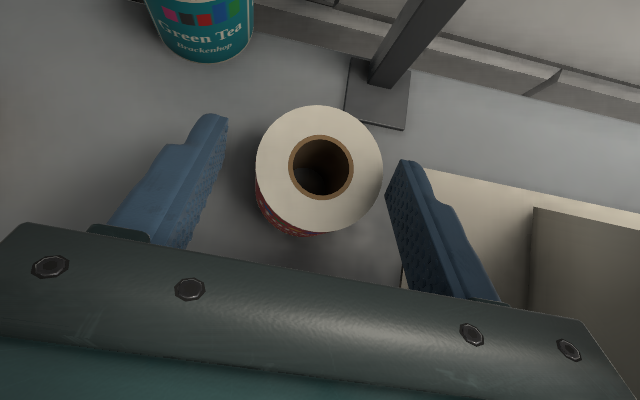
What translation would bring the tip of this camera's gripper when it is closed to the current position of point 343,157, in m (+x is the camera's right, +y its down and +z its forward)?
(0.014, -0.002, 0.010)

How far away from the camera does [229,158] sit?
203mm

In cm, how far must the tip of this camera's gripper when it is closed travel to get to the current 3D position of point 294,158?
1.9

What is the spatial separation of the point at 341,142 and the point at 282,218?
4.2 centimetres

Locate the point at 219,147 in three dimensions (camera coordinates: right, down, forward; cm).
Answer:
(-3.6, -1.9, 12.8)

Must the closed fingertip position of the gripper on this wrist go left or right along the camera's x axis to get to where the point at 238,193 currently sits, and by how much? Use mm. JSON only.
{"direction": "left", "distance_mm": 42}

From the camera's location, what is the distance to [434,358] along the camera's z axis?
6.0 centimetres

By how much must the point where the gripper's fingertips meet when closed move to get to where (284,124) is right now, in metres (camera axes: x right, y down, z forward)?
(-0.012, -0.015, 0.003)

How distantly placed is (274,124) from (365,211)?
0.054m

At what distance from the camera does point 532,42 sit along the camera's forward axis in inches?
9.09

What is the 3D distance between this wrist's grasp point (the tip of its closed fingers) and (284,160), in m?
0.012

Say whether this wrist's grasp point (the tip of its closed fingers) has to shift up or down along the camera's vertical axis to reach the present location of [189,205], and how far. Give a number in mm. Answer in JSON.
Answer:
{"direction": "down", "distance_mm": 19}

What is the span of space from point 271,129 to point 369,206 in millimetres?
54

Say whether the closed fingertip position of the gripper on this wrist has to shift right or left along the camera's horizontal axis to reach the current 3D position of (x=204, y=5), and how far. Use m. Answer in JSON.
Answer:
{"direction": "left", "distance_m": 0.048}

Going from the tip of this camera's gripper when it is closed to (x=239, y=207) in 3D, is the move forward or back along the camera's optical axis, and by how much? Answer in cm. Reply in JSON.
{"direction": "forward", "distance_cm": 4.9}

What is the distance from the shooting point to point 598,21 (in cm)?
20.5

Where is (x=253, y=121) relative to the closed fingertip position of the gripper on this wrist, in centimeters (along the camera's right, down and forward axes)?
(-3.5, -2.8, 5.7)

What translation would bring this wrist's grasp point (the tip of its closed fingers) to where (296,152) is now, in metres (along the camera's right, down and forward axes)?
(-0.007, -0.003, 0.002)

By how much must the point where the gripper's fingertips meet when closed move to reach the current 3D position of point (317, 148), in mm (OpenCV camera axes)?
(2, -7, 19)

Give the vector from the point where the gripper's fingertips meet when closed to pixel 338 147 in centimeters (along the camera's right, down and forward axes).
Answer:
(1.2, -0.6, 0.8)
